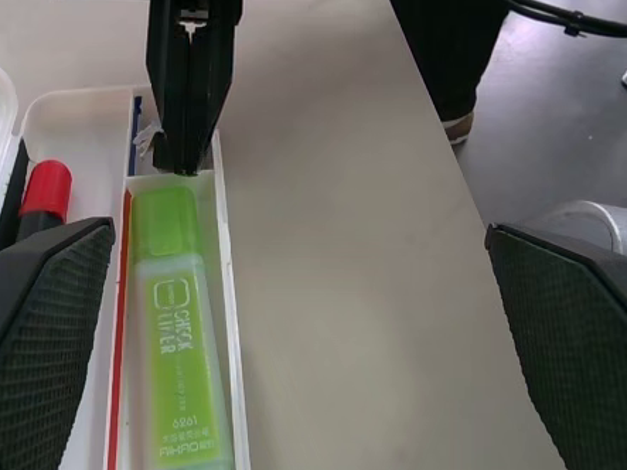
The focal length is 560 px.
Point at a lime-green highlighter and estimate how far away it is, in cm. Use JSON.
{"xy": [187, 433], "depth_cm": 16.3}
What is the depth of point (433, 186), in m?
0.235
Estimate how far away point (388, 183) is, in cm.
23.7
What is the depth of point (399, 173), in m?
0.241
